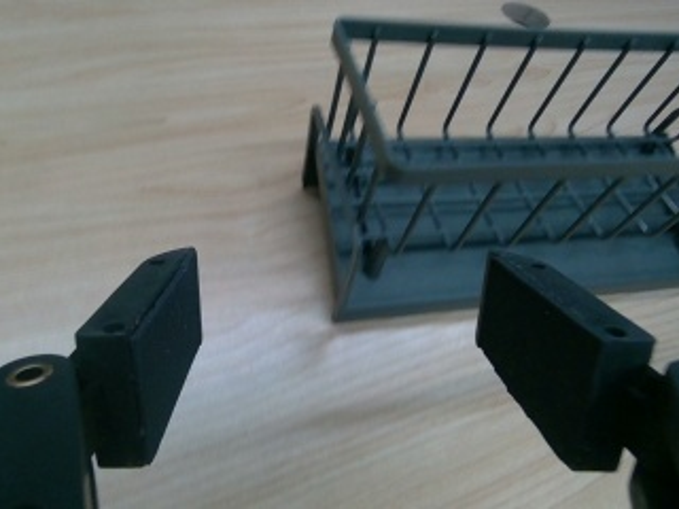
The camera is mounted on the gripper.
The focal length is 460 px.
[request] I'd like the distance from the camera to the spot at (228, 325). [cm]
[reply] 22cm
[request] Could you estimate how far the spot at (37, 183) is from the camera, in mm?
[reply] 242mm
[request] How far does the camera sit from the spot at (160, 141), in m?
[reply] 0.28m
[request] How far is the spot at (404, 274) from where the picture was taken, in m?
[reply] 0.24m
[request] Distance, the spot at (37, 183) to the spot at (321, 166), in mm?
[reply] 159mm
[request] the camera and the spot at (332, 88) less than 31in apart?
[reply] Yep
